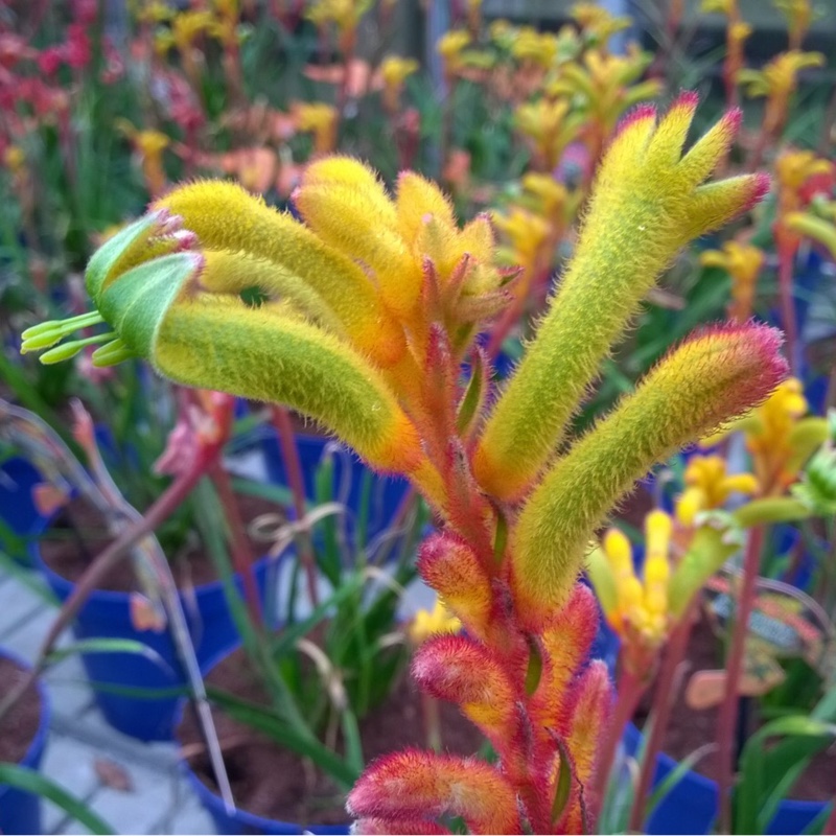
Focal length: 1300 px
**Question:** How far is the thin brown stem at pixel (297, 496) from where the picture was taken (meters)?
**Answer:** Around 0.734 meters.

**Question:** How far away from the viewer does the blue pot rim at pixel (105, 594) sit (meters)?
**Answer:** Around 0.869 meters.

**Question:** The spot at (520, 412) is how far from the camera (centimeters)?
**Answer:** Around 41.7 centimeters.

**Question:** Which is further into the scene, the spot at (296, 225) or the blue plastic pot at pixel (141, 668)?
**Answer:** The blue plastic pot at pixel (141, 668).

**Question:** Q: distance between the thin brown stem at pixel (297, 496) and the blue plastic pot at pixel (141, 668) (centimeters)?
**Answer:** Around 23.6 centimeters.

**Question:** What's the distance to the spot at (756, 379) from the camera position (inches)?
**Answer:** Around 15.8 inches.

